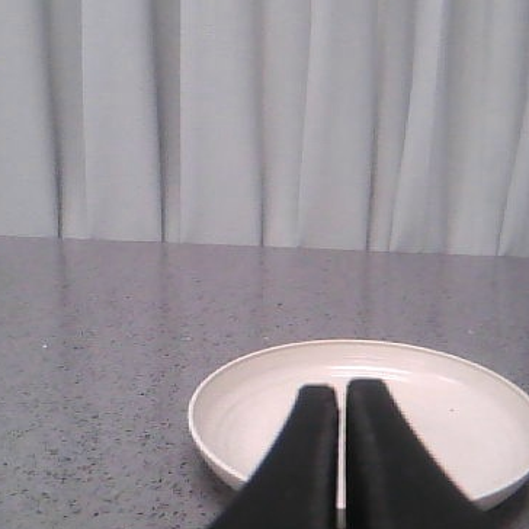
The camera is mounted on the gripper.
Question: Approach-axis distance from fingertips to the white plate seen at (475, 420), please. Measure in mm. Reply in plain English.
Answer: 257 millimetres along the approach axis.

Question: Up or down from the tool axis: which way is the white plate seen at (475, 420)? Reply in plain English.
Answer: Move down.

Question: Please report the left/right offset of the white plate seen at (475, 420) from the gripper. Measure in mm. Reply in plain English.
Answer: About 84 millimetres right.

